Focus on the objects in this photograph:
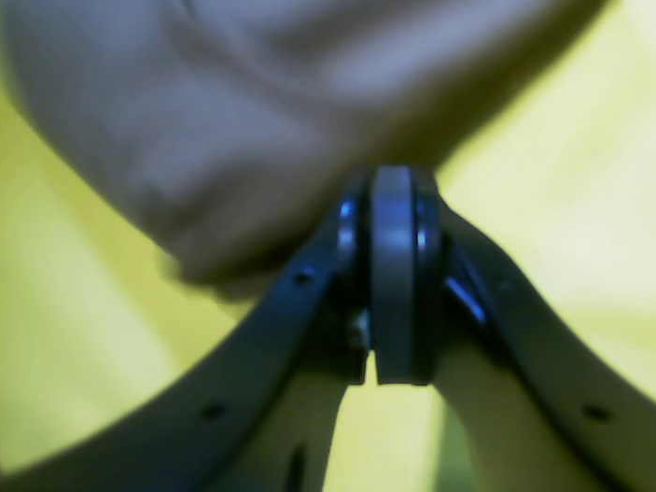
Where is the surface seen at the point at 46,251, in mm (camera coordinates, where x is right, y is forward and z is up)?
(-135, 269, -2)

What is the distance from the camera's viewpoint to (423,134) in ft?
0.713

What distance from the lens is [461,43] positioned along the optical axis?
0.206 metres

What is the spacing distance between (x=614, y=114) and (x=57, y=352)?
27.1 cm

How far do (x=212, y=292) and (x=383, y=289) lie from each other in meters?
0.162

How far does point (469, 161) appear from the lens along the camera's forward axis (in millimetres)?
215

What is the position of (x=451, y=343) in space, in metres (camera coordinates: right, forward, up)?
(0.023, 0.092, -0.018)

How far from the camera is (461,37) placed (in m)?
0.206

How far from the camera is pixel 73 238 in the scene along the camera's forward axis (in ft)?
0.871

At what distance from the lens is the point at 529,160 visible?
0.679ft

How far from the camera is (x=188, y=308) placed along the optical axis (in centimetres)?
24.2

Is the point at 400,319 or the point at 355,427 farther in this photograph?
the point at 355,427

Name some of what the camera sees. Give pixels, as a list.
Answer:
- T-shirt (285,55)

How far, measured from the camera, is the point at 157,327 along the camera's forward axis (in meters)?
0.245

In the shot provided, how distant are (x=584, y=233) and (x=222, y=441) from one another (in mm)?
181

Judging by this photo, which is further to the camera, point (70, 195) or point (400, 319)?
point (70, 195)

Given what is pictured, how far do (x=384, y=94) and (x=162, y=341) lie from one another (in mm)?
147

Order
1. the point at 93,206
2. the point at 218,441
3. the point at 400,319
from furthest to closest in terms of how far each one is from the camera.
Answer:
1. the point at 93,206
2. the point at 400,319
3. the point at 218,441
